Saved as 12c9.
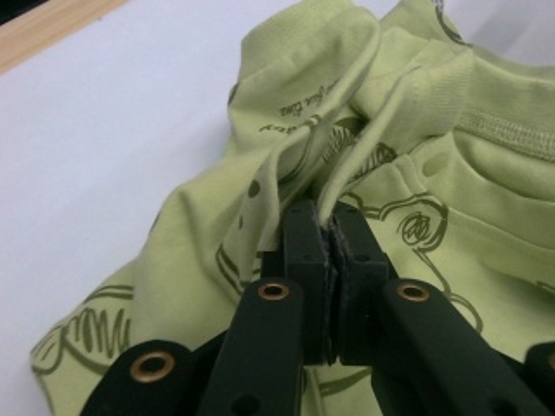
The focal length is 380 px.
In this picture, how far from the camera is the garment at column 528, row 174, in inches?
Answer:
4.1
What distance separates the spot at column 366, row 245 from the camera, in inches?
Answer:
3.3
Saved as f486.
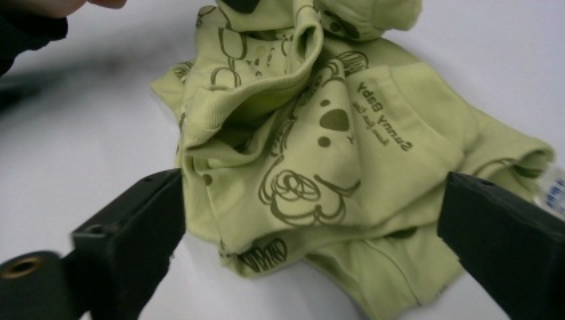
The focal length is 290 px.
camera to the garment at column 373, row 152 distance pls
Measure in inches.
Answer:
6.3
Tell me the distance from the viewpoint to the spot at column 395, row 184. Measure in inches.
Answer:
5.9
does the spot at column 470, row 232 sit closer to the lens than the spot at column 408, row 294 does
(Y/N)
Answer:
Y.
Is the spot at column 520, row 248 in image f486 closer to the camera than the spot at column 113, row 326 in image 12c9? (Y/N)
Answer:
Y.
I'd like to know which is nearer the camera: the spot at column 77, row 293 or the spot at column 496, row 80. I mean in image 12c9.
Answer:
spot at column 496, row 80
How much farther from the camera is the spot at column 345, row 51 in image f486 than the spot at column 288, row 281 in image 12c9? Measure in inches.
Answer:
4.5
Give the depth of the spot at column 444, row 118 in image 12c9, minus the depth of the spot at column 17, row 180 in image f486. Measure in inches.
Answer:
-3.8
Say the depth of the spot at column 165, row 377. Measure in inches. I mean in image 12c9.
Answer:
2.2
